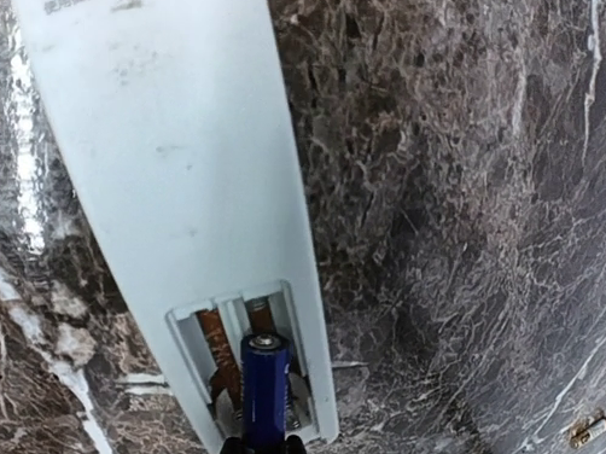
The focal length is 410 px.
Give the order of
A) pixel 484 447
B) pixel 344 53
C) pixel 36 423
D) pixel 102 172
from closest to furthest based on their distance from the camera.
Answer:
1. pixel 102 172
2. pixel 344 53
3. pixel 36 423
4. pixel 484 447

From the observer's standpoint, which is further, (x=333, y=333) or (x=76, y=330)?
(x=333, y=333)

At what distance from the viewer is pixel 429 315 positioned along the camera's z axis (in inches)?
4.76

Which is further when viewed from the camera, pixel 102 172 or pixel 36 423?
pixel 36 423

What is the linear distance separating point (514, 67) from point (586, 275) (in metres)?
0.099

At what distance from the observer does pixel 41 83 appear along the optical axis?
0.152ft

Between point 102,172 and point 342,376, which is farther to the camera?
point 342,376

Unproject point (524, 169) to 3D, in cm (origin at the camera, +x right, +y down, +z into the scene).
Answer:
(6.3, -1.7, 10.6)

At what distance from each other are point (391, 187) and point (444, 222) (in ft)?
0.069

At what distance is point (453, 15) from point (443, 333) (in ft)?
0.311

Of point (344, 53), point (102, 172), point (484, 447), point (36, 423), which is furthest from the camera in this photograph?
point (484, 447)

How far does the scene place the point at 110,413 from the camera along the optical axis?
0.106 metres

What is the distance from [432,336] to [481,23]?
0.093 meters

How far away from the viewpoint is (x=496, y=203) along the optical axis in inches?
4.27

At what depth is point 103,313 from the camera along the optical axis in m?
0.090

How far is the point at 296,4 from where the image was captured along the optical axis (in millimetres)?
72

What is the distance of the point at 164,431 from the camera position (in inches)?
4.53

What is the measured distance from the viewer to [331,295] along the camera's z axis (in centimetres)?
10.6

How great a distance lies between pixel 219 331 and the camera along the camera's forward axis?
85 millimetres

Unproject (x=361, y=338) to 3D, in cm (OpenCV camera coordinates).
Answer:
(1.7, 3.2, 11.7)

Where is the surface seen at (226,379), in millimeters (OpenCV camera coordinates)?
(-17, 35, 89)

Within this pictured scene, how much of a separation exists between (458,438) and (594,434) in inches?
7.18
